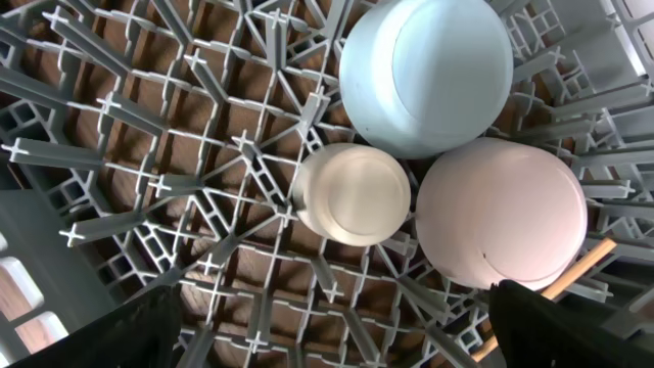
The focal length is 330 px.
### The surface at 184,164 is less than 49 cm from camera, true?
yes

### What's the camera depth reading for the surface at 18,286? Tell me briefly.
21.3 cm from the camera.

### What's the depth of the surface at 145,76 in this frame? Answer in a sentence.
It's about 26.4 cm away.

### Estimate the real-world distance between the surface at 41,302 and the surface at 38,84. Answer in a sentence.
It's about 15.2 cm.

